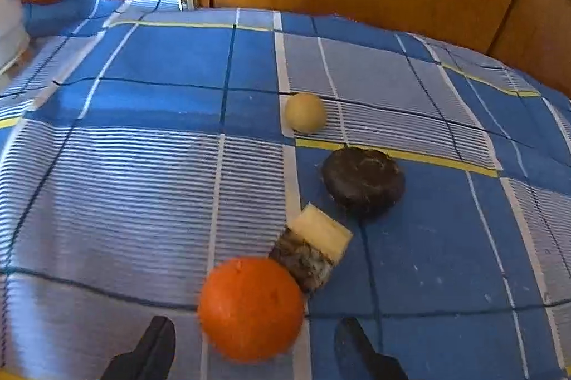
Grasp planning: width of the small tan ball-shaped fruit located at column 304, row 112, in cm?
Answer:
3 cm
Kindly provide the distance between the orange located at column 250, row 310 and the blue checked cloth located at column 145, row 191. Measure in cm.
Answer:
9 cm
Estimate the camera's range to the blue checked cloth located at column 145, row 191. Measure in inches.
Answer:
7 in
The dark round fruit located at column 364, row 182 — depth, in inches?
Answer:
7 in
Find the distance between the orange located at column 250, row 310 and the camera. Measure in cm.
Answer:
11 cm
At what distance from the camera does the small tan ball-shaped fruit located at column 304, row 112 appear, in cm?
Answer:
20 cm
